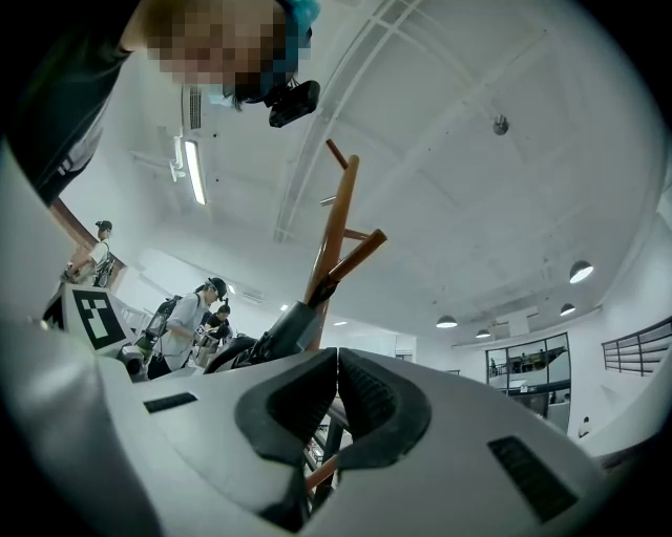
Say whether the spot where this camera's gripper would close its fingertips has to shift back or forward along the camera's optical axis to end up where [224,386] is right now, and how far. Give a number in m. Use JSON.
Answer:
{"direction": "back", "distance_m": 0.061}

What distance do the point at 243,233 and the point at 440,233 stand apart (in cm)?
456.1

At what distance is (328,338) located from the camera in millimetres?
5683

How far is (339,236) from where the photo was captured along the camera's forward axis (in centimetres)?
24.4

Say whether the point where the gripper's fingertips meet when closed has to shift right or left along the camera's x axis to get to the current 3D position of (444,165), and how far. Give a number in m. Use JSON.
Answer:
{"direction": "right", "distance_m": 1.536}

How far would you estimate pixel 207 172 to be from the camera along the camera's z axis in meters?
2.192

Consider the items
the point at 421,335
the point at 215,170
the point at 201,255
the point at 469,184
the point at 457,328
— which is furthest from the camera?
the point at 457,328

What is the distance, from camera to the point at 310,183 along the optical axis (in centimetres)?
238.8

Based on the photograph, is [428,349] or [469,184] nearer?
[469,184]

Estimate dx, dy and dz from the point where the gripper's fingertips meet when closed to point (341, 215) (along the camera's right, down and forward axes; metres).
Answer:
(0.016, -0.145, 0.161)

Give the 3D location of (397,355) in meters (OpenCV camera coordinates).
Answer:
(2.326, 3.353, 5.403)

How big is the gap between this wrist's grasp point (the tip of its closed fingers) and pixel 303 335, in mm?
40

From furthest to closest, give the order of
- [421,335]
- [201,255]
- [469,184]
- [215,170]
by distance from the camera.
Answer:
[421,335] → [201,255] → [215,170] → [469,184]

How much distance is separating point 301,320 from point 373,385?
89 millimetres

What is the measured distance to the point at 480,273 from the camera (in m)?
3.259

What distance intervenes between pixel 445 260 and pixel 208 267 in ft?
18.644

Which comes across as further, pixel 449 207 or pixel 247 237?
pixel 247 237

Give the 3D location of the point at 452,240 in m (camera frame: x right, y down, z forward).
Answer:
(2.381, -0.564, 2.822)

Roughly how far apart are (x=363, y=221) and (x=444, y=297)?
143.23 inches

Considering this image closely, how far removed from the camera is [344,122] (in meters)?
1.565

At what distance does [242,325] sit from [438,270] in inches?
244.52

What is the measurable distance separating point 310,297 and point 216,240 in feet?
14.408

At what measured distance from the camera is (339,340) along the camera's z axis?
578.3cm

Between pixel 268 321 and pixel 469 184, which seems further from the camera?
pixel 268 321

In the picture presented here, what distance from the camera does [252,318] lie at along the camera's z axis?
500.5 centimetres

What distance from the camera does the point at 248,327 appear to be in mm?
4822

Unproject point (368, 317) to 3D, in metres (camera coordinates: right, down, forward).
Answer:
(0.847, 1.343, 4.138)
